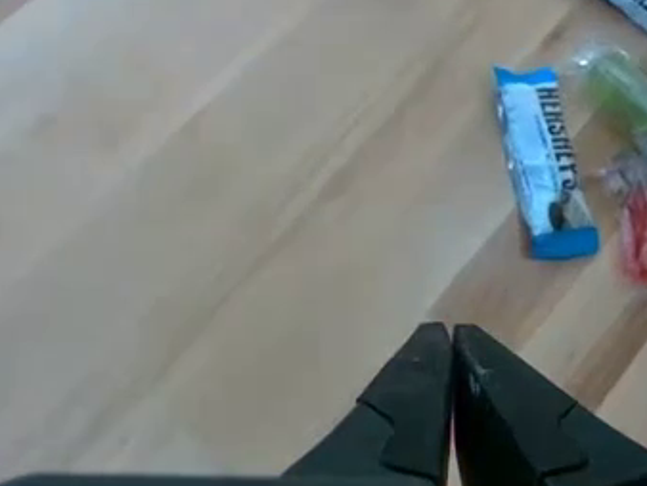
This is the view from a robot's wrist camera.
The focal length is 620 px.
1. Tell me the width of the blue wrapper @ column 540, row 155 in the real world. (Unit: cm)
It's about 3.1 cm across.
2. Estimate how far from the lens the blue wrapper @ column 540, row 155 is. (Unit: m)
Roughly 0.286 m.
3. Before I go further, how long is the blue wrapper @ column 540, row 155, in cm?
About 9.0 cm, I think.
